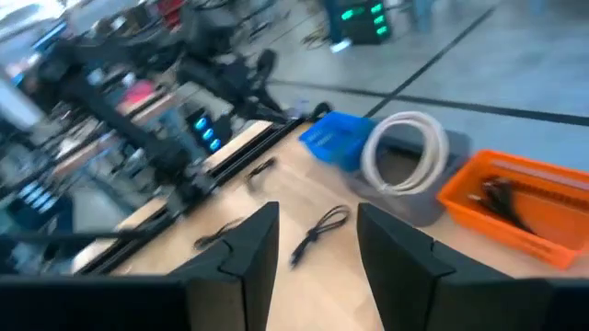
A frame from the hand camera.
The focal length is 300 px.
remaining stroke from the jaw tips to the orange basket at (550, 187)	25 cm
